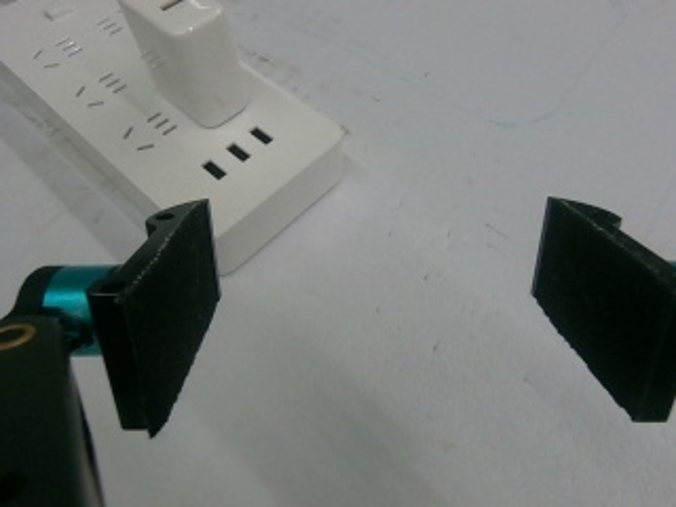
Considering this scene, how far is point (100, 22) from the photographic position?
0.828 feet

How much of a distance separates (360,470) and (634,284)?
120mm

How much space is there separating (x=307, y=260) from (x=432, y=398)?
0.080 m

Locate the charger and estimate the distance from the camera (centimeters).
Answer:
[182, 58], 18.3 centimeters

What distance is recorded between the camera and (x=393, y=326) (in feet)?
0.640

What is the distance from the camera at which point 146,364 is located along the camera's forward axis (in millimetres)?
78

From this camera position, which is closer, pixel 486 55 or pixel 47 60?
pixel 47 60

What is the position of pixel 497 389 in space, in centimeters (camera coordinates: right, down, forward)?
(6.3, 5.4, 18.1)

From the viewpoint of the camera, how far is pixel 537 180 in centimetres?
23.5

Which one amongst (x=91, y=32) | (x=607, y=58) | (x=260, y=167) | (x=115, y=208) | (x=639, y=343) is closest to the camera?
(x=639, y=343)

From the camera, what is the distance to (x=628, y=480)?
164 millimetres

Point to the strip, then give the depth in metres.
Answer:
(155, 127), 0.210 metres

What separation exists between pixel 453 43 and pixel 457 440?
233mm

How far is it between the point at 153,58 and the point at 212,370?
0.453 feet

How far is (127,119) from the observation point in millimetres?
214

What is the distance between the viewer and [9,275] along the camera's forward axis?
0.205 metres

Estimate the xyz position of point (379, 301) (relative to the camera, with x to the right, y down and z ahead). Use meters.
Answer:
(0.018, 0.021, 0.201)

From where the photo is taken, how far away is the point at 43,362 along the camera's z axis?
6.3cm

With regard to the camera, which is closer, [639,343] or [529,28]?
[639,343]
